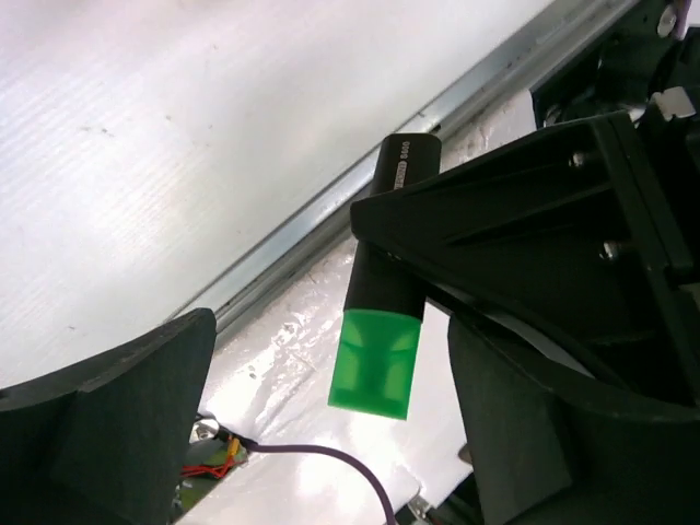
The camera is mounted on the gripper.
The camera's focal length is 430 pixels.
### From where the camera stands, is the surface at (322, 159) or the surface at (457, 275) closer?
Options: the surface at (322, 159) | the surface at (457, 275)
the surface at (457, 275)

### Along the viewing direction, how far away is the surface at (351, 401)?
Options: 9.0 inches | 5.3 inches | 3.1 inches
5.3 inches

### what is distance of the surface at (153, 179) to the camera
Options: 10.3 inches | 2.3 inches | 4.8 inches
10.3 inches

### If you measured from the camera, would the surface at (517, 231) or the surface at (182, 126) be closer?
Options: the surface at (517, 231) | the surface at (182, 126)
the surface at (517, 231)

### What's the camera depth reading for the surface at (467, 92)?
Options: 13.8 inches | 7.6 inches
13.8 inches

